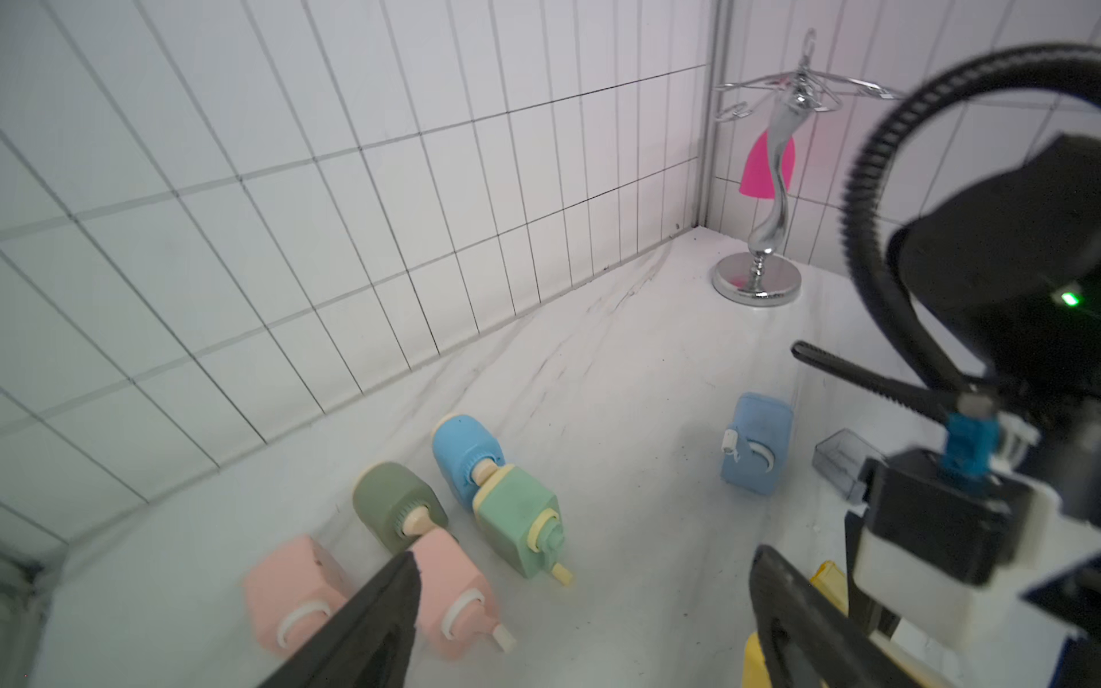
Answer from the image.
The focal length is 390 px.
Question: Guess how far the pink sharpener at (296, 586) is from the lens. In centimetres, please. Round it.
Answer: 30 centimetres.

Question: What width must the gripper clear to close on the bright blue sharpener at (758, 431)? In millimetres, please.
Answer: 63 millimetres.

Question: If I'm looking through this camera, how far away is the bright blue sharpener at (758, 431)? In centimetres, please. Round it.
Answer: 37 centimetres.

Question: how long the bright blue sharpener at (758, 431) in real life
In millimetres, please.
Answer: 92 millimetres.

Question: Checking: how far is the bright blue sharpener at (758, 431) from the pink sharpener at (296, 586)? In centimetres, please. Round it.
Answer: 41 centimetres.

